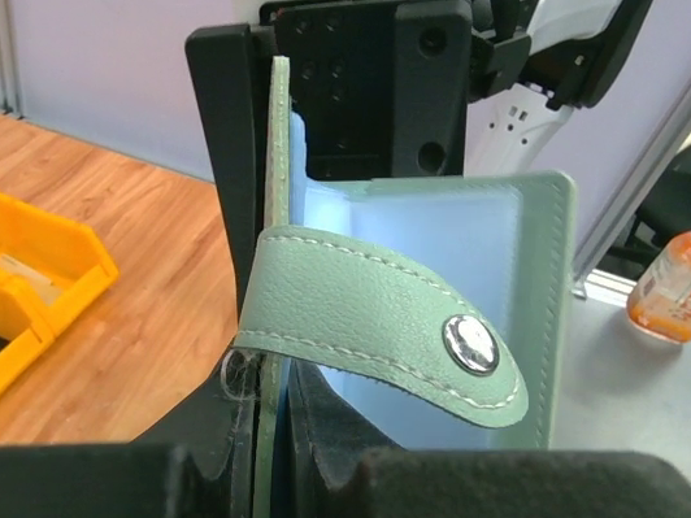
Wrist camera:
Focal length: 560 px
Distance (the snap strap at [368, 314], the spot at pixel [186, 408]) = 34 mm.
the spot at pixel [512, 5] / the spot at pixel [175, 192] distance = 653 mm.
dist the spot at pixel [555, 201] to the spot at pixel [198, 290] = 606 mm.
